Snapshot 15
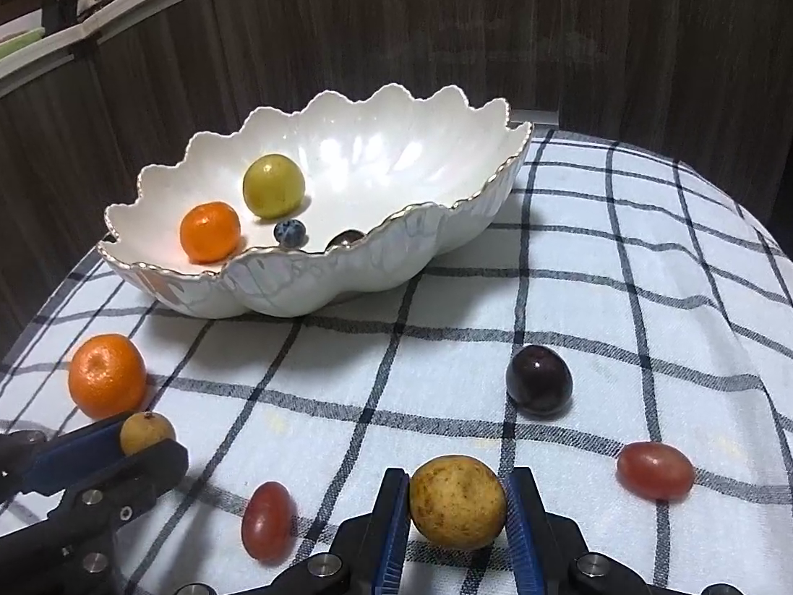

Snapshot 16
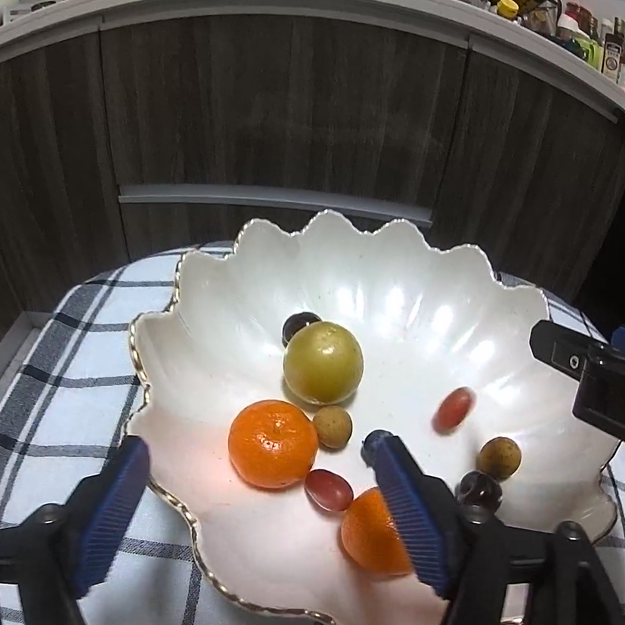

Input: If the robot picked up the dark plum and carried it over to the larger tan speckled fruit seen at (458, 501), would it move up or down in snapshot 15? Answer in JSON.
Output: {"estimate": "down"}
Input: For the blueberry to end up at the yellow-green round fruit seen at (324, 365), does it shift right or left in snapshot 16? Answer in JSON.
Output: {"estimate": "left"}
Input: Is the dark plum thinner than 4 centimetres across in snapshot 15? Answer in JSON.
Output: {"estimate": true}
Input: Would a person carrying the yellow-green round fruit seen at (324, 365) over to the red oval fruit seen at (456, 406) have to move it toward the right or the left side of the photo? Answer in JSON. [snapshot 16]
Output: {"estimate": "right"}
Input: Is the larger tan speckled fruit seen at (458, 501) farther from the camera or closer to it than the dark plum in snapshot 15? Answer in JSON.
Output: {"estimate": "closer"}
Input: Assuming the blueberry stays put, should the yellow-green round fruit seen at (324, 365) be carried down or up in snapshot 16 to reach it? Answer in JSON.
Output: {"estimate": "down"}
